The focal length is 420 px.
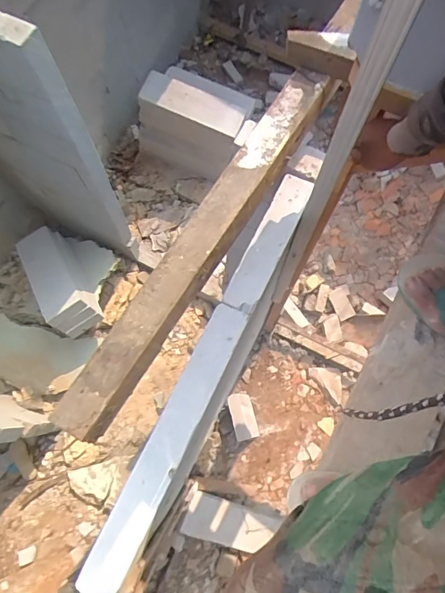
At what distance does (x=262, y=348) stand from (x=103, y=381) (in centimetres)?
215.5

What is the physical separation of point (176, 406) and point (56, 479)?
2.106 m

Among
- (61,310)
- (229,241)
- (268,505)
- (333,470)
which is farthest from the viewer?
(268,505)

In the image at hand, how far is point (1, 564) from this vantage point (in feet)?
7.547

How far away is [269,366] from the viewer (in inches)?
110.21

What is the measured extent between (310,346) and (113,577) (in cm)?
219.0

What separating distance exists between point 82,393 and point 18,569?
2240 mm

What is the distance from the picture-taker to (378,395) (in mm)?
637

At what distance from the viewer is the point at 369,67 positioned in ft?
1.691

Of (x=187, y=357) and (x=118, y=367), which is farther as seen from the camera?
(x=187, y=357)

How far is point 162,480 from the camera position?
798 mm

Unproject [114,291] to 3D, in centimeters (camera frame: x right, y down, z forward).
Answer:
(-67.3, -2.9, 259.5)

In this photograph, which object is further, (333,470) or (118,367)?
(118,367)

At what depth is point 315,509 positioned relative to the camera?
0.886 feet

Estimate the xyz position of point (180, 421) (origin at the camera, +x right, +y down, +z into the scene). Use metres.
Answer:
(-0.082, 0.247, 0.820)

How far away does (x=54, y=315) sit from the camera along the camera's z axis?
2023 millimetres

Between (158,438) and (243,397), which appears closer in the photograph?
(158,438)

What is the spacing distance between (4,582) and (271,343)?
203.8 centimetres

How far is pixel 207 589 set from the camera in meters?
2.412

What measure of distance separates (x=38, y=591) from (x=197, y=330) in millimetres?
1698

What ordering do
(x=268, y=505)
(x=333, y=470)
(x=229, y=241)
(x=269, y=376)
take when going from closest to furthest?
1. (x=333, y=470)
2. (x=229, y=241)
3. (x=268, y=505)
4. (x=269, y=376)

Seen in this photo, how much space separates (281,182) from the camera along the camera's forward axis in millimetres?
965

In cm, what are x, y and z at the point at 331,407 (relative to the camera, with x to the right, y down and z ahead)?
(70.0, 71.1, 266.8)
